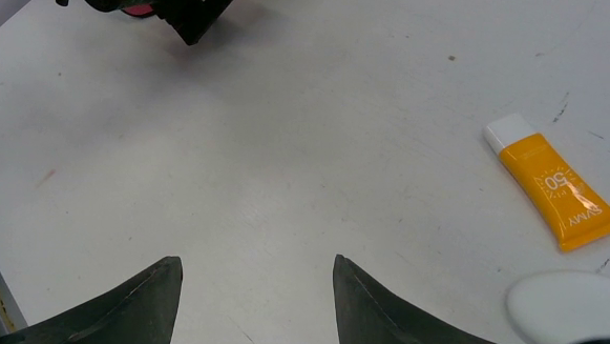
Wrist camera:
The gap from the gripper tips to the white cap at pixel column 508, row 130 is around 27.9 centimetres.
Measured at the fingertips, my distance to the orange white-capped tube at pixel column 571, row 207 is 26.3 centimetres.
